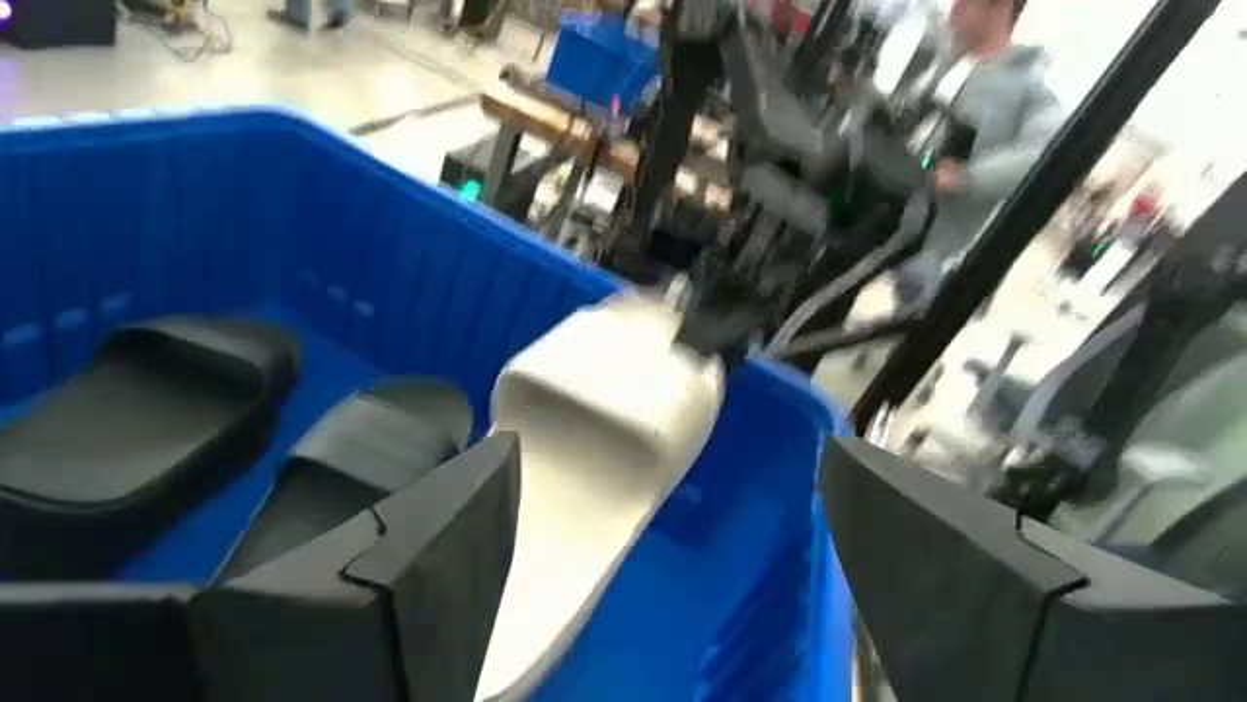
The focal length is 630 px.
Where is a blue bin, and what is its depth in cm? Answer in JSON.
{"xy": [223, 211], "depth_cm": 53.4}
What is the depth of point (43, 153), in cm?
39.1
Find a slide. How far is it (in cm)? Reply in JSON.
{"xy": [149, 428], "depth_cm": 36.5}
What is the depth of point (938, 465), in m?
2.773
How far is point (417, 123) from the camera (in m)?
3.492
